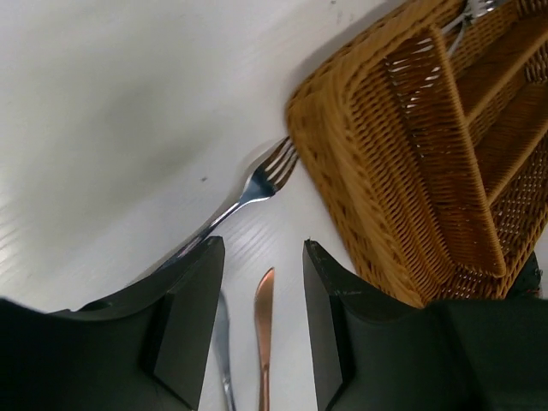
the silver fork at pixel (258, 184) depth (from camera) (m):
0.23
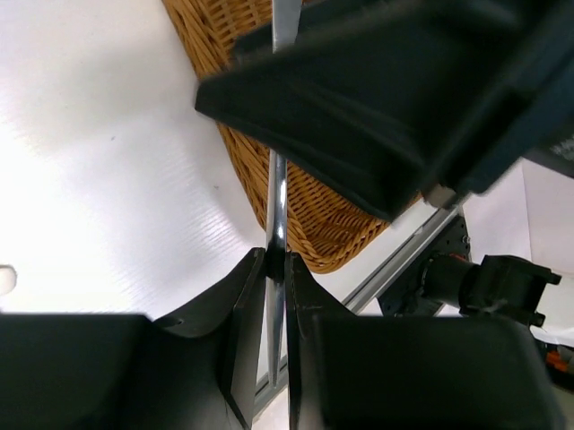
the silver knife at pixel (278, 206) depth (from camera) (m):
0.14
